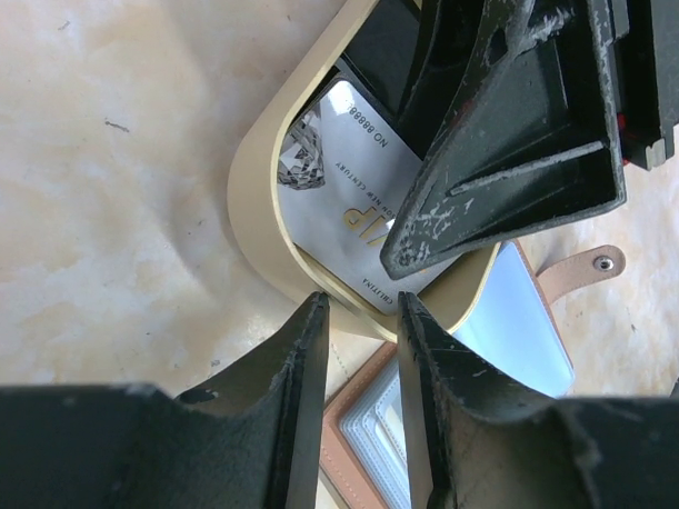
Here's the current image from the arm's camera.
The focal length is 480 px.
Question: What's the straight-line gap from fingertip to the white VIP card at (x=349, y=165) (millimeters)? Reply in plain English.
Answer: I'd put it at 52 millimetres.

Question: What's the distance from the claw tips to the oval tan tray at (x=293, y=272) (millimeters)? Reply in plain English.
Answer: The gap is 23 millimetres.

